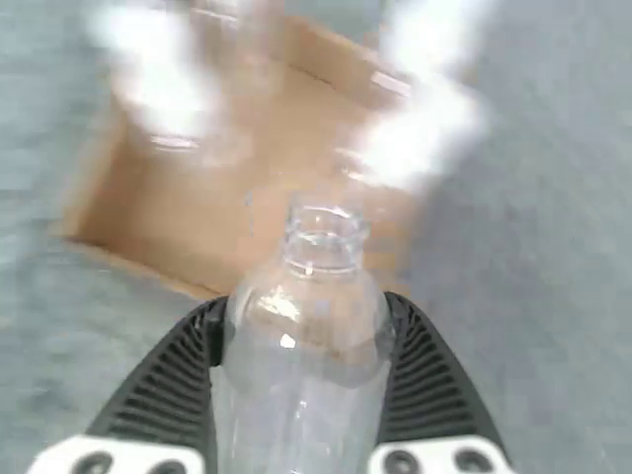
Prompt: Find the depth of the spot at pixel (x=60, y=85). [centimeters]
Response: About 26.5 cm.

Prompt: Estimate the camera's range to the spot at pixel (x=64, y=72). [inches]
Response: That's 10.5 in.

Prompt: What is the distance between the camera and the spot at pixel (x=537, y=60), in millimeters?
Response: The camera is 314 mm from the spot at pixel (x=537, y=60).

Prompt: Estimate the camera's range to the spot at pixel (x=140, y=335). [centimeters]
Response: Maybe 26.3 cm.

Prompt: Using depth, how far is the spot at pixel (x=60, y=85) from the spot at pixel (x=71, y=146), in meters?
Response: That's roughly 0.038 m.

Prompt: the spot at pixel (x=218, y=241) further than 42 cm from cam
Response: nope

